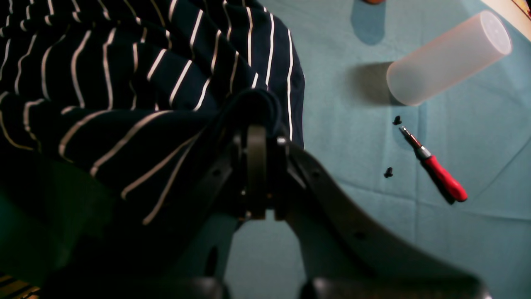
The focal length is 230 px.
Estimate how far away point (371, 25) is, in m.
0.393
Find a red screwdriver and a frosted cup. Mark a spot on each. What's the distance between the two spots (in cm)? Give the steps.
Red screwdriver: at (435, 166), depth ~ 35.8 cm
Frosted cup: at (447, 57), depth ~ 29.6 cm
Offset in the image plane ~ 15.0 cm
Depth offset = 35.8 - 29.6 = 6.2 cm
Straight-line distance = sqrt(offset in the image plane**2 + depth offset**2) = sqrt(15.0**2 + 6.2**2) = 16.2 cm
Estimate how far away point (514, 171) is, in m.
0.427
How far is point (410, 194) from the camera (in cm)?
34.3
